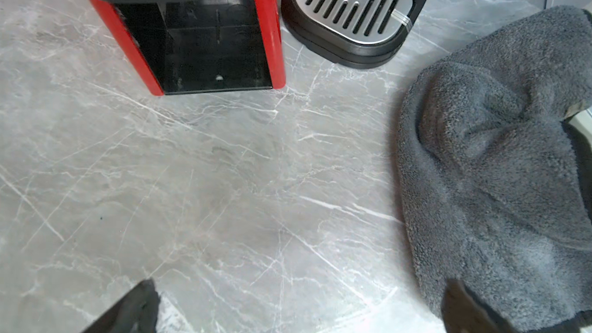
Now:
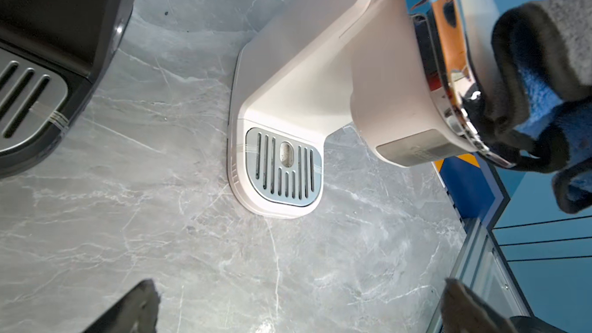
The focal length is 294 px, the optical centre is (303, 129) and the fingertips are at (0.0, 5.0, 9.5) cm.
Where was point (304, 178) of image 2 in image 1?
out of view
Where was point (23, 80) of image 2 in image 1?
out of view
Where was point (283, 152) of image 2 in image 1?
out of view
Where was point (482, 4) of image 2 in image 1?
out of view
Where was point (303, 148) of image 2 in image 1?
out of view
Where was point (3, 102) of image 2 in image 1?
[375, 9]
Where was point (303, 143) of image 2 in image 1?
out of view
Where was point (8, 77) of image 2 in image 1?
out of view
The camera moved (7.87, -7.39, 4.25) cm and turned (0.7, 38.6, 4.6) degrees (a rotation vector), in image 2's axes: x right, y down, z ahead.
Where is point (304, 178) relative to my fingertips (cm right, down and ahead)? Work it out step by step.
In image 1: out of view, so can't triangulate
Depth ≈ 33.3 cm
Right of the camera ≈ 0.2 cm
Down from the camera ≈ 5.2 cm
Offset = (right, down, depth) − fingertips = (0.2, 5.2, 33.3) − (0.0, 5.0, 9.5) = (0.2, 0.2, 23.8) cm
Between the fingers? no
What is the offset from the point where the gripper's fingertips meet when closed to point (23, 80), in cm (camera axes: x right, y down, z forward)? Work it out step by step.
In image 1: out of view, so can't triangulate
Depth ≈ 20.1 cm
Right of the camera ≈ -19.2 cm
Down from the camera ≈ -3.1 cm
Offset = (right, down, depth) − fingertips = (-19.2, -3.1, 20.1) − (0.0, 5.0, 9.5) = (-19.2, -8.1, 10.6) cm
Between the fingers? no
